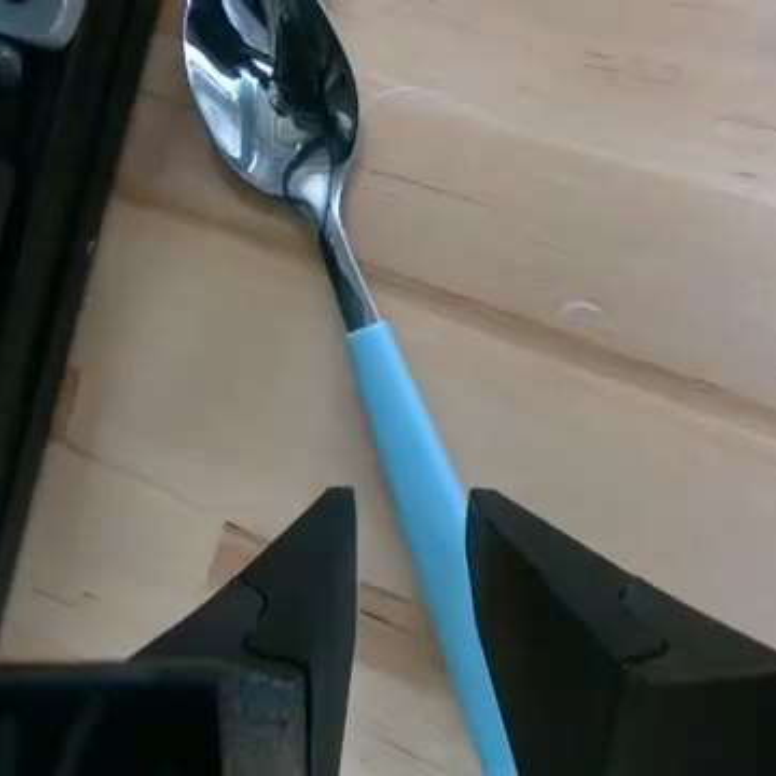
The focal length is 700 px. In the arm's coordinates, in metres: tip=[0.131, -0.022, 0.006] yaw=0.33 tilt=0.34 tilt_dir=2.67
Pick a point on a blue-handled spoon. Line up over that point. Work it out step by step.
Blue-handled spoon: pixel (395, 421)
Where the gripper would land: (426, 491)
Offset right in the picture ~ -0.006 m
Offset up in the picture ~ 0.013 m
Picture right, in the arm's axes = (cos(yaw), sin(yaw)) = (cos(0.33), sin(0.33)) = (0.946, 0.324)
Picture up, in the arm's axes = (-sin(yaw), cos(yaw)) = (-0.324, 0.946)
Move = offset right * picture right + offset up * picture up = -0.006 * (0.946, 0.324) + 0.013 * (-0.324, 0.946) = (-0.010, 0.010) m
Target = tip + move = (0.131, -0.022) + (-0.010, 0.010) = (0.121, -0.012) m
Length of the move = sqrt((-0.010)**2 + 0.010**2) = 0.014 m
Lined up before moving (within 0.02 m)? 0.014 < 0.02, so yes
